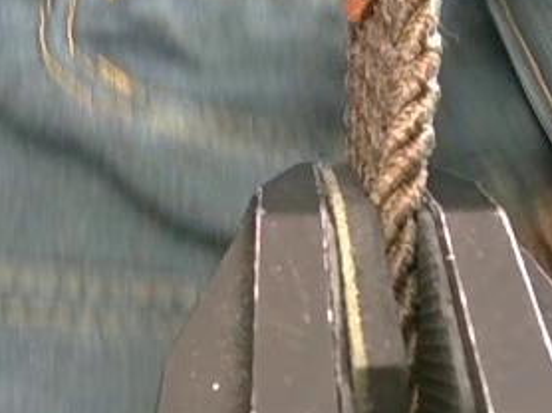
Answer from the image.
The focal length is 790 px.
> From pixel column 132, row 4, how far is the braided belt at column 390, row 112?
roughly 109 millimeters
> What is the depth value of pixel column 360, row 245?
roughly 71 millimeters
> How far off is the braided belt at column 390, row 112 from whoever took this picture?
roughly 76 millimeters
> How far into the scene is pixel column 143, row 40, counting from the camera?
roughly 167 millimeters
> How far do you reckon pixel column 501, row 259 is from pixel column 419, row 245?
roughly 8 millimeters
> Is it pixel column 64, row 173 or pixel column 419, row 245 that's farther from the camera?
pixel column 64, row 173
